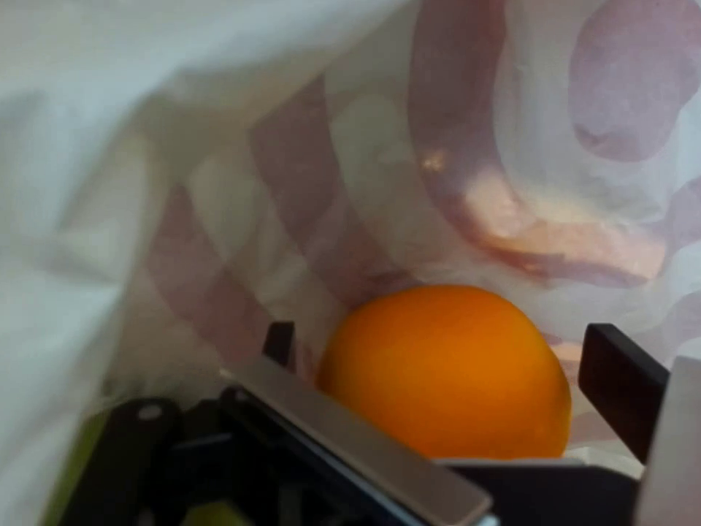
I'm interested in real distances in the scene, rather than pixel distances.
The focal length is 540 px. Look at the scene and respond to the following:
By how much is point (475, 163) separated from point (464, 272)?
3.4 cm

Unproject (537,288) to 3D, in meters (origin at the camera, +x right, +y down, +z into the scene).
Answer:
(0.058, 0.008, 0.169)

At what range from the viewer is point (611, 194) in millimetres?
157

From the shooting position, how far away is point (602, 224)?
16.0 centimetres

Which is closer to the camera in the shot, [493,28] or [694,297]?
[493,28]

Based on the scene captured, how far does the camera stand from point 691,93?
0.147 m

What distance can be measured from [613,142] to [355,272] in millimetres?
81

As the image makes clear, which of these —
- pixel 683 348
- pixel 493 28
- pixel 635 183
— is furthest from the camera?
pixel 683 348

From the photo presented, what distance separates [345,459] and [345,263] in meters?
0.086

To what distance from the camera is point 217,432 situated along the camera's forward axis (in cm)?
10.7

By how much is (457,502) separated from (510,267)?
10.4 centimetres

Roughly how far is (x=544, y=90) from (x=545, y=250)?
1.82 inches

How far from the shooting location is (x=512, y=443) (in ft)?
0.445

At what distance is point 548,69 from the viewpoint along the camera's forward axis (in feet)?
0.461

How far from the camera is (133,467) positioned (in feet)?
0.277

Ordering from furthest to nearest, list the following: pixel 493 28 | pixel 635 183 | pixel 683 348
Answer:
pixel 683 348 → pixel 635 183 → pixel 493 28

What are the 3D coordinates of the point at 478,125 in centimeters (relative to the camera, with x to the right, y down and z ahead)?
(3.5, -3.7, 14.6)

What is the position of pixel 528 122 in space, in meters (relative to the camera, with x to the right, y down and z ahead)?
(0.048, -0.038, 0.146)

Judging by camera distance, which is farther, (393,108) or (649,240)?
(649,240)

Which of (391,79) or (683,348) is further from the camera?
(683,348)

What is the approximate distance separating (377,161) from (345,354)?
55mm

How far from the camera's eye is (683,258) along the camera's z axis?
0.173 metres

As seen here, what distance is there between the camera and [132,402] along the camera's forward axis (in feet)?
0.333
